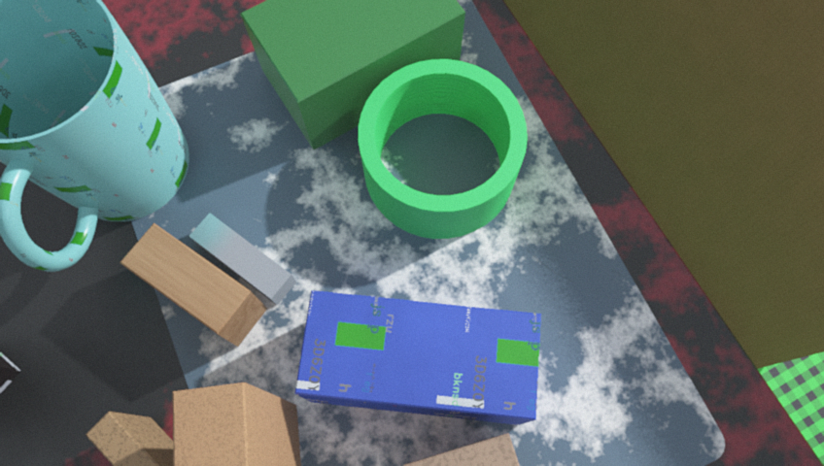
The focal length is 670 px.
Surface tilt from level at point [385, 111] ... 89 degrees
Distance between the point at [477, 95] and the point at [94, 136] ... 208 mm
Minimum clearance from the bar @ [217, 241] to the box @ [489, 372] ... 25 mm
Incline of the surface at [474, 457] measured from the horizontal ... 0 degrees
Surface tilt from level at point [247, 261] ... 0 degrees
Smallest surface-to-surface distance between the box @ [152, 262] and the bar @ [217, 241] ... 5 mm
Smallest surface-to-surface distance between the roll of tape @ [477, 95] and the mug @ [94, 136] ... 107 mm
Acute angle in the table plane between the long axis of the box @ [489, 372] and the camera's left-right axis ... 6 degrees
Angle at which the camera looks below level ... 72 degrees
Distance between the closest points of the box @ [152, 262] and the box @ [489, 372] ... 33 mm
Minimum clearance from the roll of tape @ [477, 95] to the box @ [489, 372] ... 51 mm
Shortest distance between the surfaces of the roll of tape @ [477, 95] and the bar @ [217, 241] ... 66 mm
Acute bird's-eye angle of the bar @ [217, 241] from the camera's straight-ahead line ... 52 degrees
